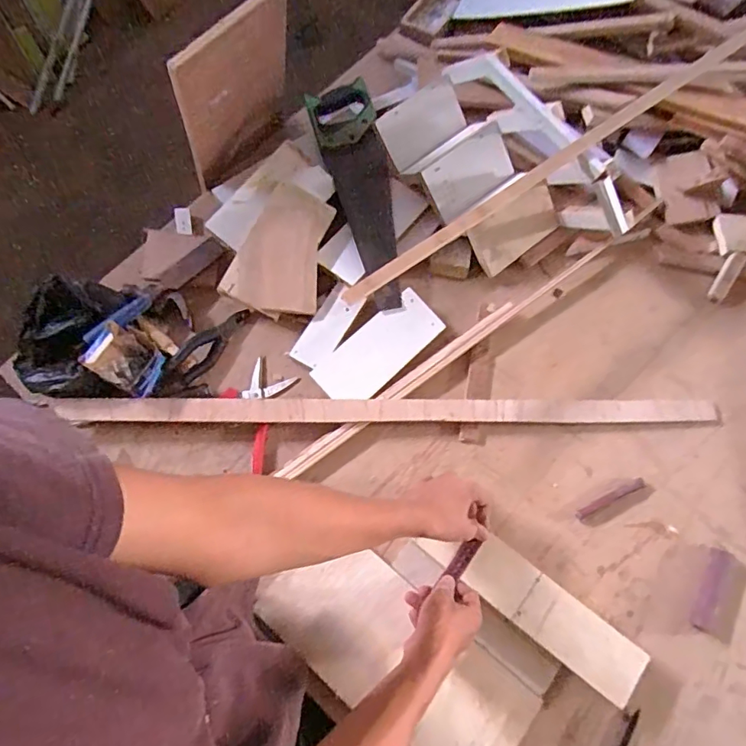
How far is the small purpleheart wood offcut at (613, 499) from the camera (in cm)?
66.8
